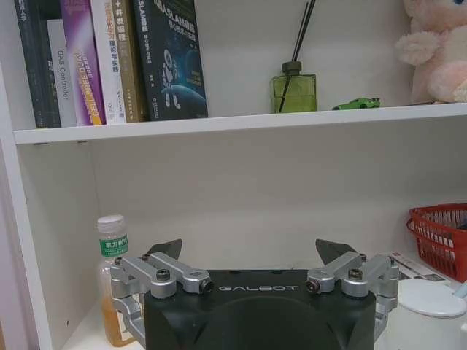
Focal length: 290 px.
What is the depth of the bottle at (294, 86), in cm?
62.0
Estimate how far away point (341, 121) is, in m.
0.372
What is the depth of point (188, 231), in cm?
66.9
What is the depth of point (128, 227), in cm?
62.4
